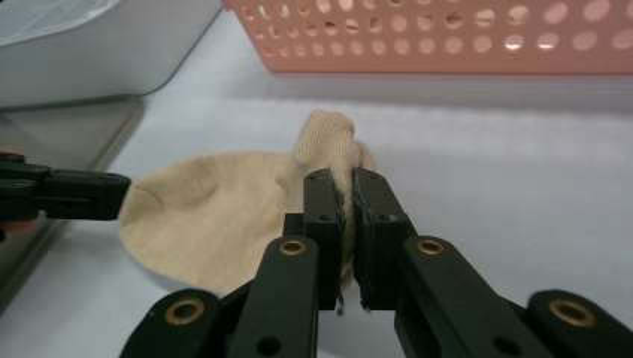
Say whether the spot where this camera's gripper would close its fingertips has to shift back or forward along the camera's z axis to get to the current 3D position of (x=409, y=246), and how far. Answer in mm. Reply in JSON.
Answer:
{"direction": "back", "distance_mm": 40}

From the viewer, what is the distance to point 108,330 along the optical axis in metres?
0.171

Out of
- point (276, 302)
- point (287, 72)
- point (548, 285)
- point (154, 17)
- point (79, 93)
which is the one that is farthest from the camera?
point (79, 93)

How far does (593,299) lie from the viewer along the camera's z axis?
115 millimetres

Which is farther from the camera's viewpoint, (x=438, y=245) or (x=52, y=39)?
(x=52, y=39)

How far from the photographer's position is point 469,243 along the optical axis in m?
0.140

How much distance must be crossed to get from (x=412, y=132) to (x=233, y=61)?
19.6 centimetres

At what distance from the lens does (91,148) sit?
0.280m

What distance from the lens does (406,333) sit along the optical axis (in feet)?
0.238

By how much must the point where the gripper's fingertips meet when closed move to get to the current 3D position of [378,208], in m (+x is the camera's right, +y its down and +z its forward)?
(0.007, 0.001, -0.029)

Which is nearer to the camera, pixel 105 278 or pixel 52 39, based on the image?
pixel 105 278

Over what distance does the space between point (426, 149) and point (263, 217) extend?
95 millimetres

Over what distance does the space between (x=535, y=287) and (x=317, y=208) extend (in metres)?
0.097

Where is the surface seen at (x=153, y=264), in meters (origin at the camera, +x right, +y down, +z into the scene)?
(-0.089, 0.047, 0.177)

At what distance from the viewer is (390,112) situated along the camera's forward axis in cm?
20.2

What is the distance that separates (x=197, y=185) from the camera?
0.196 meters

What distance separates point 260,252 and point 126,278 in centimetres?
8.9

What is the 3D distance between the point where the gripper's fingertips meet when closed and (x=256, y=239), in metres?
0.074

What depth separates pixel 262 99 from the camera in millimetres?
254

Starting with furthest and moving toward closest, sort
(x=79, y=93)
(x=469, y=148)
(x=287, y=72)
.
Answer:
1. (x=79, y=93)
2. (x=287, y=72)
3. (x=469, y=148)

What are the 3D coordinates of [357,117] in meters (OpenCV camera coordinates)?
(0.027, -0.040, 0.209)

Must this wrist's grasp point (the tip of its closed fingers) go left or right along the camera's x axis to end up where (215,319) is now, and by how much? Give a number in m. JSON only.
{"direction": "left", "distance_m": 0.026}

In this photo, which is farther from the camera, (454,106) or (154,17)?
(154,17)

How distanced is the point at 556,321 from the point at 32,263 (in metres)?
0.288

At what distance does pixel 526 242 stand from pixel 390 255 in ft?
0.291

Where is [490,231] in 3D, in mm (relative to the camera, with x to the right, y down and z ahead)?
(76, 23, 140)

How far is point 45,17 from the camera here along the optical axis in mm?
421
